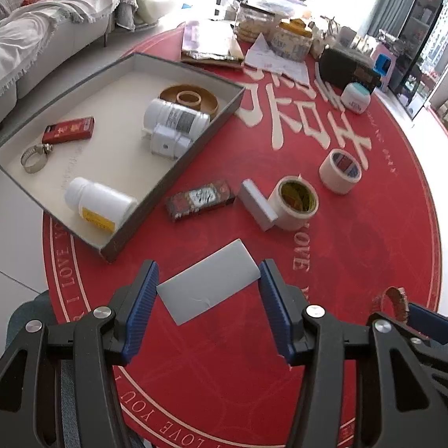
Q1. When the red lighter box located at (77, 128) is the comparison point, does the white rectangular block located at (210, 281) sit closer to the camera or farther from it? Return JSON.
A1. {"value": "closer"}

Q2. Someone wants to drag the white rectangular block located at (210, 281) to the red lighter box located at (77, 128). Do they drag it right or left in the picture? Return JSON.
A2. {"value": "left"}

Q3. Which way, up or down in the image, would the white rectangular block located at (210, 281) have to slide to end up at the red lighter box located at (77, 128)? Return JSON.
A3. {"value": "up"}

